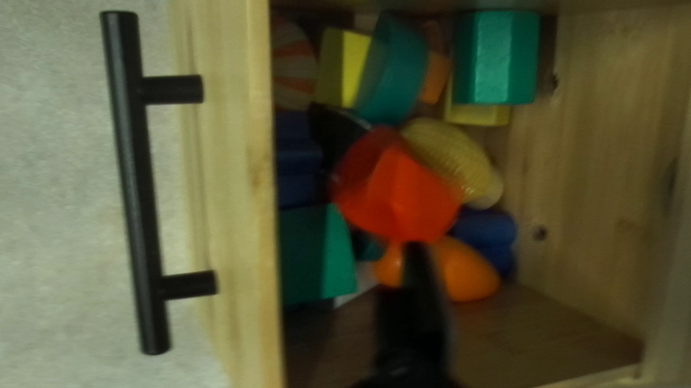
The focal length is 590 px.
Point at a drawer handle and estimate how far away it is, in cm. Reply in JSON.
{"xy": [137, 91], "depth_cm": 20.7}
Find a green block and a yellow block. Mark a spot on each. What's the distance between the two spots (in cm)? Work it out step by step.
Green block: pixel (498, 35), depth ≈ 26.6 cm
Yellow block: pixel (343, 43), depth ≈ 27.4 cm
Difference in the image plane ≈ 7.0 cm
Depth difference = 27.4 - 26.6 = 0.8 cm
Straight-line distance = √(difference in the image plane² + depth difference²) = √(7.0² + 0.8²) = 7.0 cm
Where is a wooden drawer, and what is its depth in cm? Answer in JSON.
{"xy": [616, 155], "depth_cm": 26.6}
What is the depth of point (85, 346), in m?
0.30
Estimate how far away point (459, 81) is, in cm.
28.4
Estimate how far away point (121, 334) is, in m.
0.31
